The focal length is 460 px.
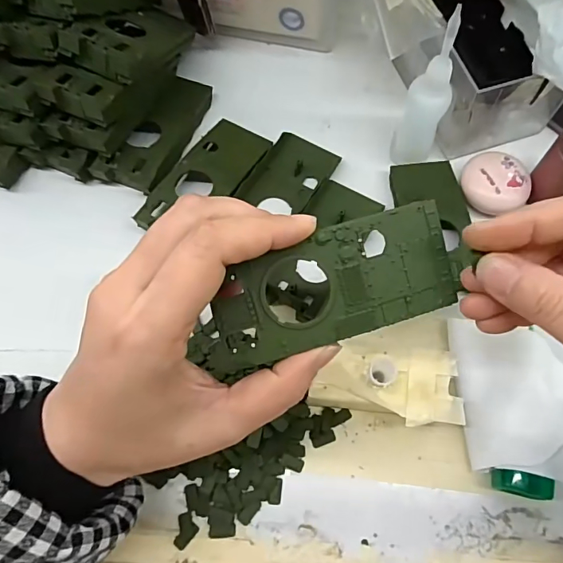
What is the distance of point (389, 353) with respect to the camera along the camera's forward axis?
25.6 cm

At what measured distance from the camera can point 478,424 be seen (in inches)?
10.06

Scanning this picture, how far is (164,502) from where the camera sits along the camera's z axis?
26.4 cm

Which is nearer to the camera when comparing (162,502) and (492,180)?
(162,502)

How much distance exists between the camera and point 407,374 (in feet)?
0.818

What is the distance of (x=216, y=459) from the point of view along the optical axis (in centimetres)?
26.4

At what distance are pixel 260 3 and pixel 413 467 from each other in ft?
1.171

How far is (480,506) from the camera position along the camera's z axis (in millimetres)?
251

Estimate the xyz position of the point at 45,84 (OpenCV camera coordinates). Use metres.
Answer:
(-0.145, -0.123, 0.304)

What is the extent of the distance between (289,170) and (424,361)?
17.1cm

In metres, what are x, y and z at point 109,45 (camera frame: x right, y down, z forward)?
(-0.105, -0.147, 0.300)

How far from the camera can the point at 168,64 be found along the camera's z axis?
1.127 ft

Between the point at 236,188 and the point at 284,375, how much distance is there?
17.7 cm

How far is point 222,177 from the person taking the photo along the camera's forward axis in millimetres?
327

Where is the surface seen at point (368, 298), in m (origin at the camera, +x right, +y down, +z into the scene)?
(0.036, 0.007, 0.183)

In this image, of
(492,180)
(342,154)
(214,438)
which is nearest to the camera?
(214,438)

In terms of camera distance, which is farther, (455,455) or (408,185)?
(408,185)

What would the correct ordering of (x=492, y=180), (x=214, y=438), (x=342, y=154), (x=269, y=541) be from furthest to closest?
(x=342, y=154) → (x=492, y=180) → (x=269, y=541) → (x=214, y=438)

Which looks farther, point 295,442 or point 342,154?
point 342,154

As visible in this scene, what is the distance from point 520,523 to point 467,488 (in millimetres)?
34

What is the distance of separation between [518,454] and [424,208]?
0.154m

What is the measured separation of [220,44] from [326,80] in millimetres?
96

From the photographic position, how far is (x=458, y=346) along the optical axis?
0.918 ft
